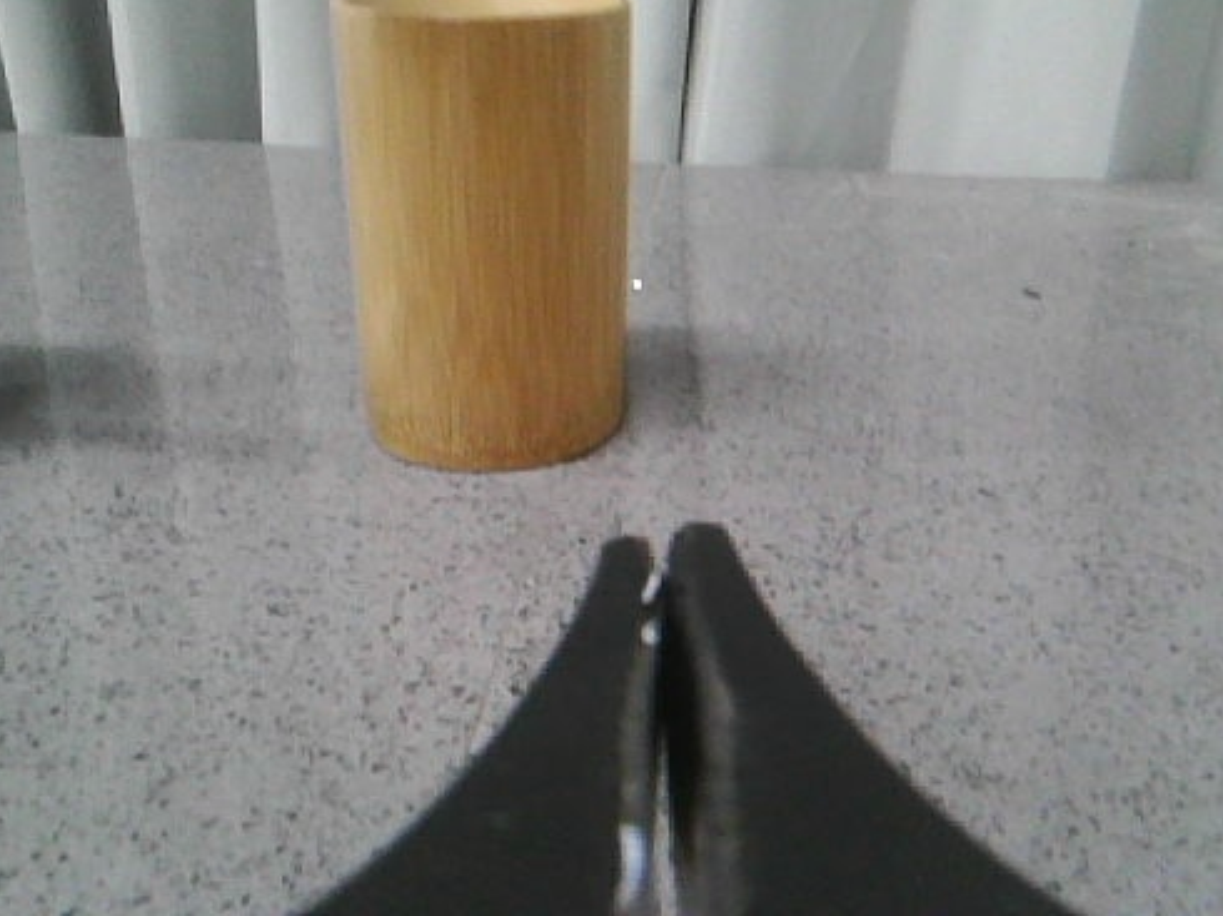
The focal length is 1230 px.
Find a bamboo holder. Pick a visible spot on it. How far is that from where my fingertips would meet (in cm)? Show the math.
Where the fingertips would meet: at (692, 624), depth ≈ 11.7 cm
Bamboo holder: at (482, 91), depth ≈ 30.9 cm
Forward = object depth − fingertip depth = 30.9 − 11.7 = 19.2 cm
Right of the fingertips ≈ -4.8 cm
Down from the fingertips ≈ -8.1 cm
Total distance = √(forward² + right² + down²) = √(19.2² + (-4.8)² + (-8.1)²) = 21.4 cm
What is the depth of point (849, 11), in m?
0.684
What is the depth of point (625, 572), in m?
0.103
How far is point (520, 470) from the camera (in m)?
0.352
